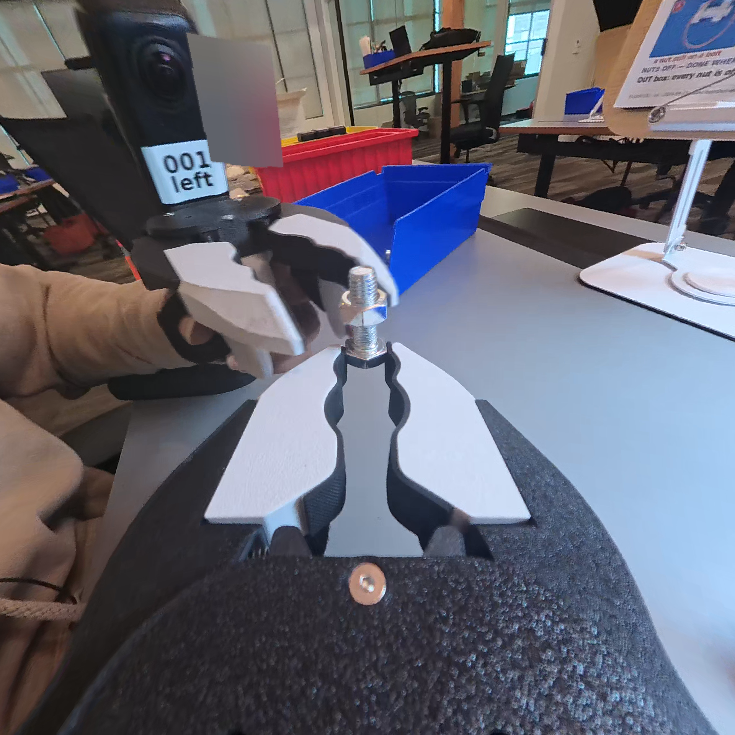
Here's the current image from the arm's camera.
Q1. How far does the camera sit from the point at (392,309) in millimeters?
A1. Approx. 395 mm

Q2. How much depth separates the point at (569,388) from the point at (30,409) in millimeters?
A2. Approx. 1320 mm

Q3. Which of these is closer to the viewer: the point at (618,152) or the point at (515,284)?
A3. The point at (515,284)

Q4. Find the distance between the point at (710,72) and the point at (30,409). Give it in millimeters.
A4. Approx. 2451 mm

Q5. How much distance separates the camera from the point at (710,72) in millimeters?
A5. Approx. 257 mm

Q6. Where along the depth axis is the point at (168,405), counting from the camera in millimeters?
A6. Approx. 313 mm

Q7. Please determine how far apart the point at (569,388) and the point at (618,152) are. Give it in millimeters.
A7. Approx. 1879 mm

